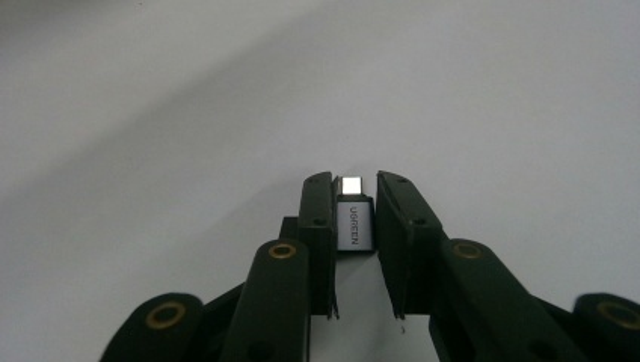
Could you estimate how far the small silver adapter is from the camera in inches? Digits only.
3.6
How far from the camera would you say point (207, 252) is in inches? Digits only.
4.2
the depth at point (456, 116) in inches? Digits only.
5.1
